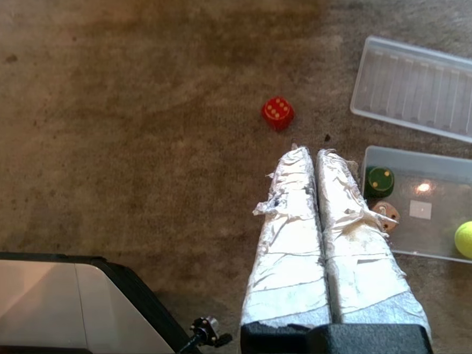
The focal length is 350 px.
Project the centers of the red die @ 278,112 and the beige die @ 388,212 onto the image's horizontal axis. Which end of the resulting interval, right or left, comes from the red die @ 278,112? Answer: left
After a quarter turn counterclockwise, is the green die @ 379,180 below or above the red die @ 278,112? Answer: above
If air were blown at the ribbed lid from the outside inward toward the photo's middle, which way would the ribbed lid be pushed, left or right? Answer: left
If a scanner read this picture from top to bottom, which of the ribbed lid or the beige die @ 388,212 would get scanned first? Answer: the ribbed lid
